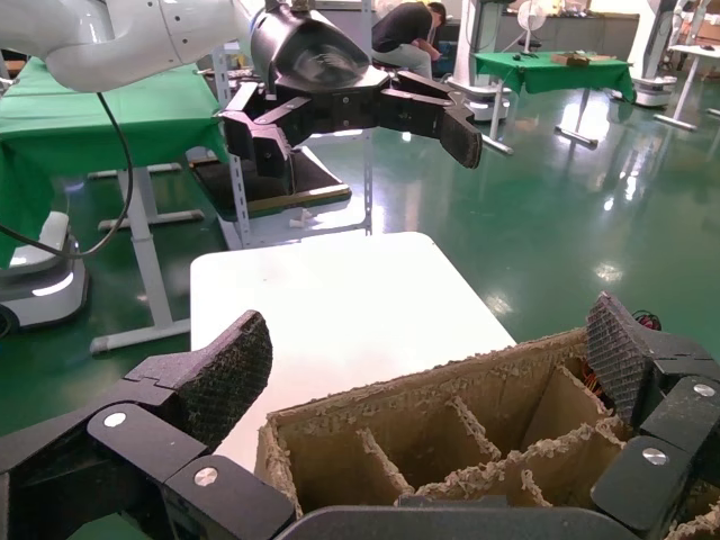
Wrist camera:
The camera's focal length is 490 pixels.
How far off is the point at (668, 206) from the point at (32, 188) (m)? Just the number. 3.28
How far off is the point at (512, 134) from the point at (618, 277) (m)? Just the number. 2.18
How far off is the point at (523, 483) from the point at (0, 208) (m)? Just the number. 1.43
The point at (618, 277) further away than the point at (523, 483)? yep
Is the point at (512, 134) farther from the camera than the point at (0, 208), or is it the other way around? point at (512, 134)
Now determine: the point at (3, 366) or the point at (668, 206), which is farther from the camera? point at (668, 206)
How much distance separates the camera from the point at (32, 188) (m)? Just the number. 1.42
